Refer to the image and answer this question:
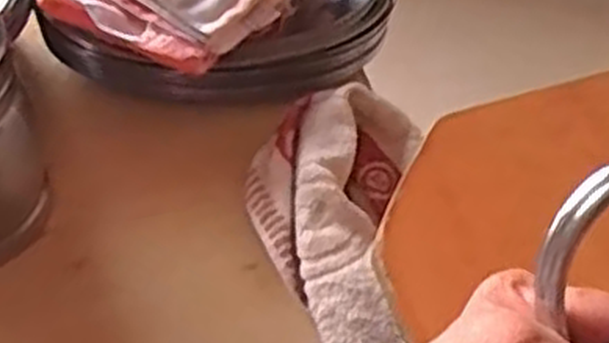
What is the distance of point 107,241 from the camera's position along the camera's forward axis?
75.7cm

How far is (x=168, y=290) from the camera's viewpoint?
73.1 centimetres

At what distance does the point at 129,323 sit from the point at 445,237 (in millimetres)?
309

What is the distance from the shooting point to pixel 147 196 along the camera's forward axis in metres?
0.78

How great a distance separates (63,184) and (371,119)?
0.879 feet

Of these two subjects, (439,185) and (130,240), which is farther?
(130,240)

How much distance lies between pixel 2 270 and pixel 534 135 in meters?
0.44

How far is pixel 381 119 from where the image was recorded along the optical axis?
2.594 ft

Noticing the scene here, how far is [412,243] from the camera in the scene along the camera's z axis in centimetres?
49.8

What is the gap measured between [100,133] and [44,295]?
159 mm

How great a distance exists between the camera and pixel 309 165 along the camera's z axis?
29.14 inches

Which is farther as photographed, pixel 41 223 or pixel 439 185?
pixel 41 223

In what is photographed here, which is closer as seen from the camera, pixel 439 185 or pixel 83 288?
pixel 439 185

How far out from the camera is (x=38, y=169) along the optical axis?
715 mm

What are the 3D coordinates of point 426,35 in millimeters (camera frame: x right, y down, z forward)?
(256, -285, 1844)

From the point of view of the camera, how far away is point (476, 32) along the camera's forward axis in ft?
5.97

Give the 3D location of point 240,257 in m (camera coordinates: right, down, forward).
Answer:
(-0.051, 0.070, 0.748)

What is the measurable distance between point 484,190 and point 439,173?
0.03 metres

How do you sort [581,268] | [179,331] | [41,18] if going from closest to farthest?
[581,268] < [179,331] < [41,18]

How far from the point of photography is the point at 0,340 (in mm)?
694

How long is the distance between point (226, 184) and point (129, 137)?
101mm

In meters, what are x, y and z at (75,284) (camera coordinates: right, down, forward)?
(-0.178, 0.088, 0.731)

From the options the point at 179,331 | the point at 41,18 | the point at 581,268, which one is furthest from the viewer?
the point at 41,18
